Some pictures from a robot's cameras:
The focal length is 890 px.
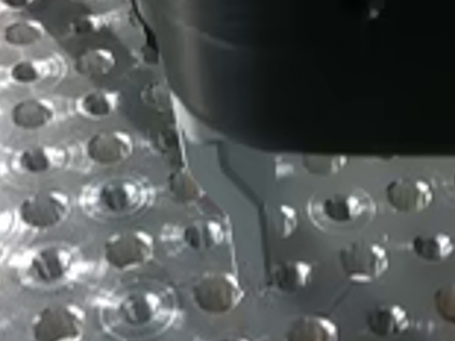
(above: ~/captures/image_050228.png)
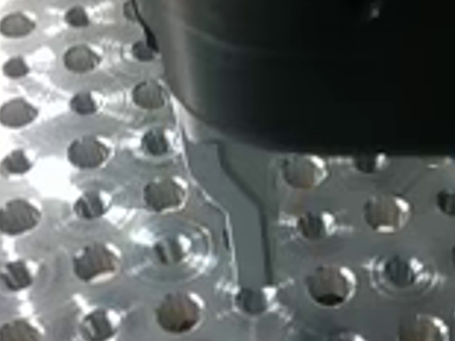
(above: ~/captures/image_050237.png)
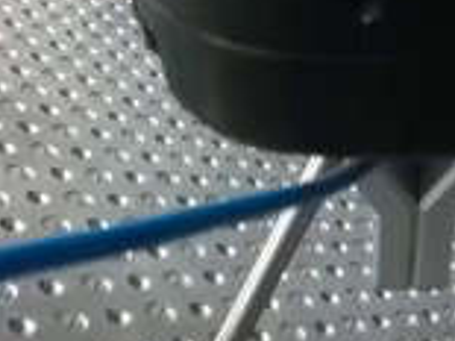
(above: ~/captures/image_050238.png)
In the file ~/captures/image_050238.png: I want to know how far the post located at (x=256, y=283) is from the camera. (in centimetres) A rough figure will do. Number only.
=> 23
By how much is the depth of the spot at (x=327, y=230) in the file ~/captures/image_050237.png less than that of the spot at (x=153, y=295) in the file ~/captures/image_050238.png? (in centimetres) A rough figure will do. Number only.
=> 9
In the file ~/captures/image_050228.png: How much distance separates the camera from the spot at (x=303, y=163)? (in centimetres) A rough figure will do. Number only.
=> 19
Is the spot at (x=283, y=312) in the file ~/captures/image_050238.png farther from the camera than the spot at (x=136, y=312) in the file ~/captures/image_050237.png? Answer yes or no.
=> yes
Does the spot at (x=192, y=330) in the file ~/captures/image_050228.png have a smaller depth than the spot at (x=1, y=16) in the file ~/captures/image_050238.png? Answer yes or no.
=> yes
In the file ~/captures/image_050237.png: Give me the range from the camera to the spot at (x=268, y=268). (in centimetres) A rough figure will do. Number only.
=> 16
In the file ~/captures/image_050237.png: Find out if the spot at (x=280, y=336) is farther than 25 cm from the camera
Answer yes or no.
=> no
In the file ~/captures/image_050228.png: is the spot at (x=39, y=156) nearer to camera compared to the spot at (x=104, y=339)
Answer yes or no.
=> no
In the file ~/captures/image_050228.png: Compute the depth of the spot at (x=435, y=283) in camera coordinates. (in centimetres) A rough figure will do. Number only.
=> 16
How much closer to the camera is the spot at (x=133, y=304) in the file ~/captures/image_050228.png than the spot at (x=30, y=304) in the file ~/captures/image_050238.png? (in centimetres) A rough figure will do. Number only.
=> 8
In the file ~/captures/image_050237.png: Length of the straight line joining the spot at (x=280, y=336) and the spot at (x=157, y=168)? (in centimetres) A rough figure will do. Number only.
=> 5
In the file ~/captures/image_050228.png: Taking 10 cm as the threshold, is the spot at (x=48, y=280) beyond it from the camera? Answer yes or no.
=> yes
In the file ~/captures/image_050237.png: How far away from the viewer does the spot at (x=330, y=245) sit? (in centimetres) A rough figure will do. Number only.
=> 17
